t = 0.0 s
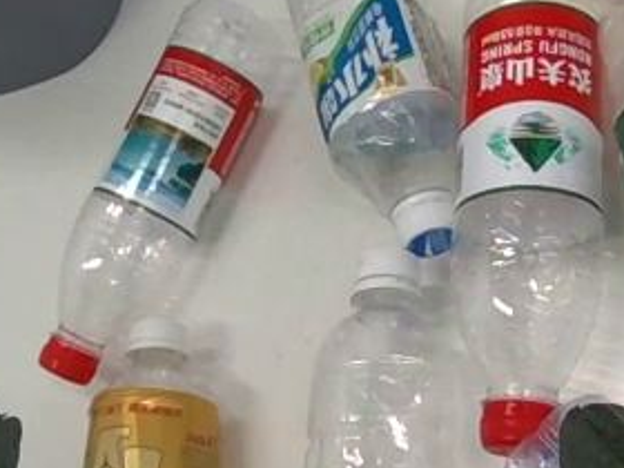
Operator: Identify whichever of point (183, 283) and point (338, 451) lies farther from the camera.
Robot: Point (183, 283), I'd say.
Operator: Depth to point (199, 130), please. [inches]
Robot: About 20.6in.
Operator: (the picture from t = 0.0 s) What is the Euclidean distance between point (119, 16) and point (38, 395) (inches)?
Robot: Around 10.7in, point to point.
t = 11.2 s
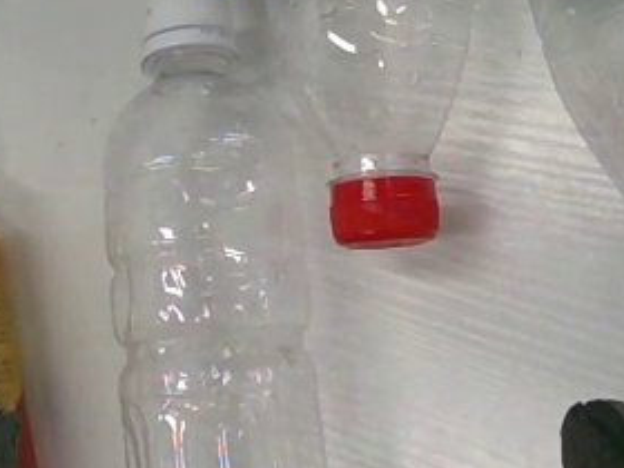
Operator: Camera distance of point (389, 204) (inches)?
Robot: Somewhere near 11.0in.
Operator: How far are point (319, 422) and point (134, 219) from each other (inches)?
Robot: Just about 3.4in.
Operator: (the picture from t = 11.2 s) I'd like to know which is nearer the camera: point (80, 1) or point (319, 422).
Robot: point (319, 422)
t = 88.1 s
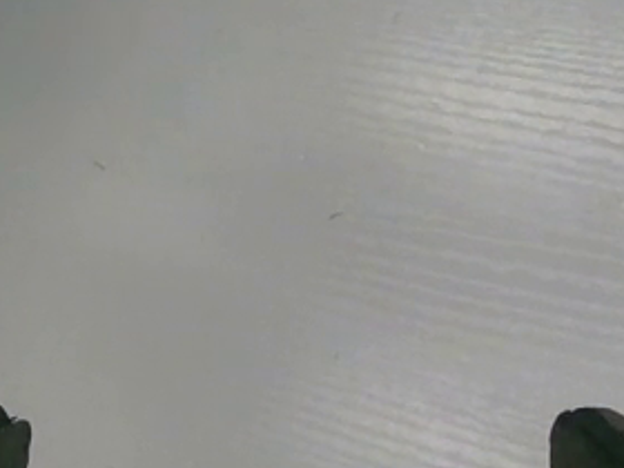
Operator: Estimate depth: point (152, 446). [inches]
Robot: It's 14.4in away.
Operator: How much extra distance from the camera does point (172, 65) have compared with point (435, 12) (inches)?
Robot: Estimated 2.1in.
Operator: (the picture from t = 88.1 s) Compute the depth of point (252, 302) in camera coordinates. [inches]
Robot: I'd say 13.4in.
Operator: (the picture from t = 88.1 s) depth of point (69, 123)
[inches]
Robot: Point (69, 123) sits about 15.2in away.
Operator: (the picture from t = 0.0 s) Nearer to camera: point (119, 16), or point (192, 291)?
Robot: Looks like point (192, 291).
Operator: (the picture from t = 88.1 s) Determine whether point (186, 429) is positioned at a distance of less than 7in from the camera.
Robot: no
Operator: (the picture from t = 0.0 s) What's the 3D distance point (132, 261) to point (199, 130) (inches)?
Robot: I'd say 3.1in.
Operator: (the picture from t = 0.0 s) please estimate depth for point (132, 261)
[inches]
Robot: About 20.6in from the camera.
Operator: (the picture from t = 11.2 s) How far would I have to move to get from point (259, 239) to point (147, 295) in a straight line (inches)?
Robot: Close to 1.5in.
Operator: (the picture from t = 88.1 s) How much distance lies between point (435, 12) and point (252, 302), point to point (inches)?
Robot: I'd say 4.6in.
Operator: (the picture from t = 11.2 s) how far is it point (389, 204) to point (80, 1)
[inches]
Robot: Close to 6.8in.
